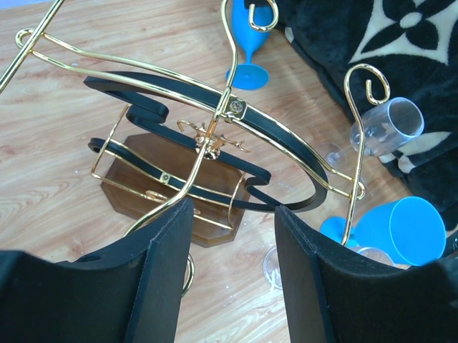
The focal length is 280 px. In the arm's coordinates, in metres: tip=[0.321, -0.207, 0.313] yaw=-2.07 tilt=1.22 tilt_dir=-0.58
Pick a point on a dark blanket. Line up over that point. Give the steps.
Dark blanket: pixel (404, 37)
Where the gripper would land: (189, 249)
Offset right in the image ≈ 0.266 m
Offset up in the image ≈ 0.287 m
Image right, in the arm's axes = (cos(yaw), sin(yaw)) = (cos(-2.07), sin(-2.07)) = (-0.479, -0.878)
Image up, in the arm's axes = (-sin(yaw), cos(yaw)) = (0.878, -0.479)
Move = offset right * image right + offset up * image up = 0.266 * (-0.479, -0.878) + 0.287 * (0.878, -0.479) = (0.125, -0.371) m
Goal = tip + move = (0.321, -0.207) + (0.125, -0.371) = (0.446, -0.578) m
Distance to move = sqrt(0.125^2 + (-0.371)^2) = 0.391 m
Already lined up (within 0.02 m)? 0.391 >= 0.02, so no
